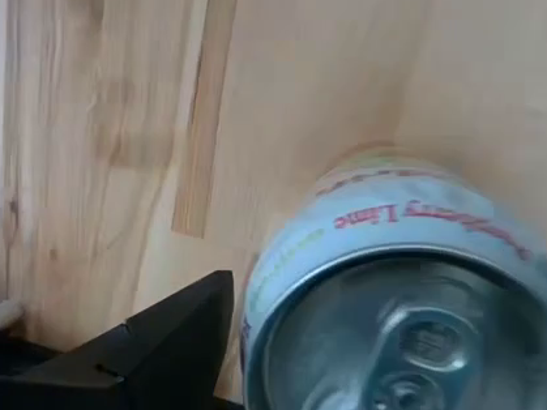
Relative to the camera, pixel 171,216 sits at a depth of 20.8 centimetres.
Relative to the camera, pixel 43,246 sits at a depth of 22.5 centimetres.
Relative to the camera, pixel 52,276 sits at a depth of 22.8 centimetres.
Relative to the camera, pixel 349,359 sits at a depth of 7.4 centimetres.
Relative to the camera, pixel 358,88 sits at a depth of 17.8 centimetres.
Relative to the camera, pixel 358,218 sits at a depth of 7.4 centimetres.
